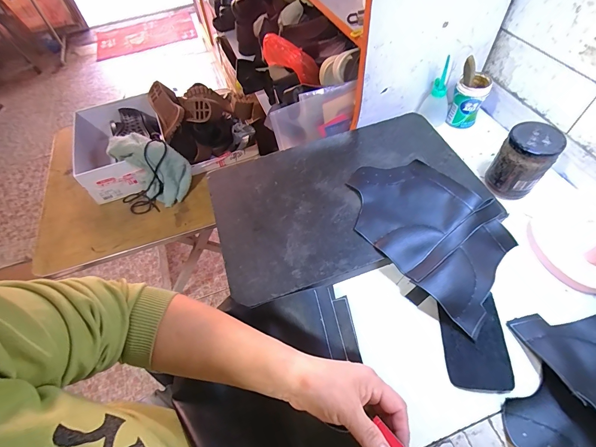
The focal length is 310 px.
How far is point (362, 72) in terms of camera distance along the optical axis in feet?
1.616

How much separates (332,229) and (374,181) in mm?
106

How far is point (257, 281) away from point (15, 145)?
239.0 cm

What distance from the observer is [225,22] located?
1.225m

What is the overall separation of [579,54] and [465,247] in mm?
314

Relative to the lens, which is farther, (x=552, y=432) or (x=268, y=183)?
(x=268, y=183)

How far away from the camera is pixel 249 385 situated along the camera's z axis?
1.019ft

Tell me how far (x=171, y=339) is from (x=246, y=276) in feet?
0.453

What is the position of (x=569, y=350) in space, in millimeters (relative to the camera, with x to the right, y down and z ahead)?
(303, 142, 351)

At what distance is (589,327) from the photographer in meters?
0.362

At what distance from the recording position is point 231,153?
34.70 inches

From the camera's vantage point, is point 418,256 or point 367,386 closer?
point 367,386

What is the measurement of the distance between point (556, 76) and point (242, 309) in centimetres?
57.6

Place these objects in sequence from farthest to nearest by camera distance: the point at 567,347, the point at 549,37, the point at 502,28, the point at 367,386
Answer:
the point at 502,28 → the point at 549,37 → the point at 567,347 → the point at 367,386

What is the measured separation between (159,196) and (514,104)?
823 millimetres

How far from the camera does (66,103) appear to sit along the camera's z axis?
2.242 meters

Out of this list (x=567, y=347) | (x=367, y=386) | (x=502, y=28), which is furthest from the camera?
(x=502, y=28)

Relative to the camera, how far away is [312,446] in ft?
1.220

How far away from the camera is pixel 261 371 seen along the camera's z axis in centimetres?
29.9

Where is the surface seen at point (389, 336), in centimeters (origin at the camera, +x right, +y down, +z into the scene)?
(14.9, 18.4, 51.0)

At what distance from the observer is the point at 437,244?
42.3 centimetres

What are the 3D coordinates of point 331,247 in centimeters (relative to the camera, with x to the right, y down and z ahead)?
(4.7, 3.3, 43.4)

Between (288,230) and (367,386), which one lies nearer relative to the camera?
(367,386)
